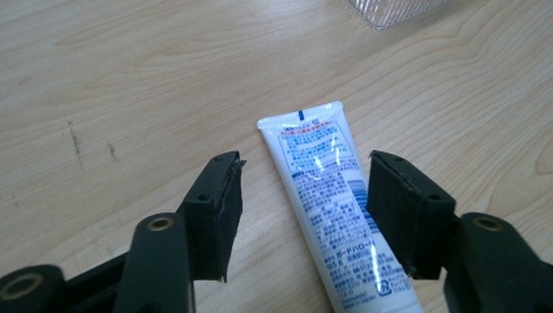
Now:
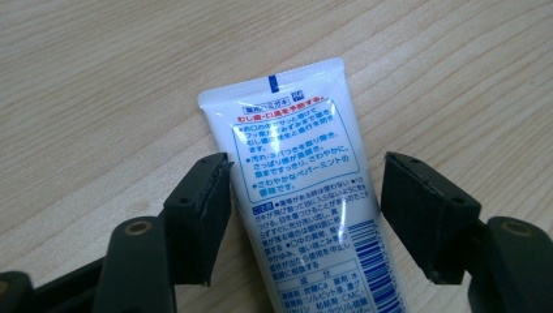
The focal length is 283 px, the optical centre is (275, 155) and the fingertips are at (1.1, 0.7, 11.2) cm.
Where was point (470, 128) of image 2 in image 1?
[425, 142]
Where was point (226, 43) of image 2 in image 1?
[272, 96]
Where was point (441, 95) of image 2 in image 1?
[404, 124]
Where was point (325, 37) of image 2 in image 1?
[330, 92]
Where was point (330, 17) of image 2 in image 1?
[333, 82]
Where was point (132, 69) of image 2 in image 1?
[218, 109]
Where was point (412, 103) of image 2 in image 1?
[388, 127]
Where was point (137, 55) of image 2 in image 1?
[221, 102]
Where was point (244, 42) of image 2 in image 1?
[283, 95]
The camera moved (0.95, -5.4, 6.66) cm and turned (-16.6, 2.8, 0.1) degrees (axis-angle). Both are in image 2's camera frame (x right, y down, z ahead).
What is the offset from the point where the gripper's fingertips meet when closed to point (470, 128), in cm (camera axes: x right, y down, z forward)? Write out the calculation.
Same point in image 1: (425, 142)
Lens distortion: small
Without the rotation = (425, 142) rotated by (16.6, -2.8, -0.1) degrees = (415, 57)
Parallax in y = 57 - 128 = -71 px
Pixels from centre = 57 - 155 = -98 px
Depth = (focal length · move down - pixels from centre · move ahead) / parallax = (283 · (-5.4) - (-98) · 6.66) / (-71) = (-1528.2 - (-652.68)) / (-71) = -875.52 / (-71) = 12.3 cm
Right of the camera = (x - centre x) · depth / focal length = (470 - 275) · 12.3 / 283 = 8.5 cm
Down from the camera = (y - centre y) · depth / focal length = (128 - 155) · 12.3 / 283 = -1.2 cm
Offset = (right, down, depth) - fingertips = (8.5, -1.2, 12.3) - (1.1, 0.7, 11.2) = (7.4, -1.9, 1.1) cm
Between the fingers? no
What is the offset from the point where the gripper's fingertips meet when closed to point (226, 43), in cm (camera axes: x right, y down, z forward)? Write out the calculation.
Same point in image 1: (272, 96)
Lens distortion: small
Without the rotation = (272, 96) rotated by (16.6, -2.8, -0.1) degrees = (257, 2)
Parallax in y = 2 - 43 = -41 px
Pixels from centre = 2 - 155 = -153 px
Depth = (focal length · move down - pixels from centre · move ahead) / parallax = (283 · (-5.4) - (-153) · 6.66) / (-41) = (-1528.2 - (-1018.98)) / (-41) = -509.22 / (-41) = 12.4 cm
Right of the camera = (x - centre x) · depth / focal length = (226 - 275) · 12.4 / 283 = -2.1 cm
Down from the camera = (y - centre y) · depth / focal length = (43 - 155) · 12.4 / 283 = -4.9 cm
Offset = (right, down, depth) - fingertips = (-2.1, -4.9, 12.4) - (1.1, 0.7, 11.2) = (-3.2, -5.6, 1.2) cm
Between the fingers? no
